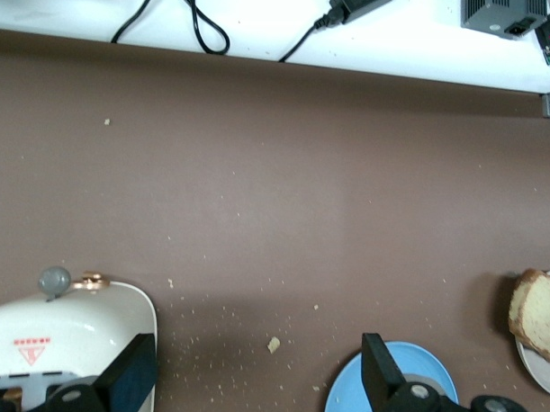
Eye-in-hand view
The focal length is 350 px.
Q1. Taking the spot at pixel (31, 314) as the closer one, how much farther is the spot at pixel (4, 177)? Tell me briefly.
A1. Looks like 5.9 inches.

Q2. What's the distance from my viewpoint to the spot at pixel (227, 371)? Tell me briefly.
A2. Estimated at 17.4 inches.

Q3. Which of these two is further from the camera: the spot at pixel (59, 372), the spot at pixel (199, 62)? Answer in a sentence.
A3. The spot at pixel (199, 62) is farther.

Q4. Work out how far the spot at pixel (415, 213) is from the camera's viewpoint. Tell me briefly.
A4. Depth: 20.6 inches.

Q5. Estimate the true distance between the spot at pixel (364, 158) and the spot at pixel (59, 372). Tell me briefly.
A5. Just about 17.2 inches.

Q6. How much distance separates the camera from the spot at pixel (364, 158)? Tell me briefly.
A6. About 20.4 inches.

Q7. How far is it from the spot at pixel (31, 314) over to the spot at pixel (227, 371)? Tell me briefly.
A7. Roughly 9.8 inches in a straight line.

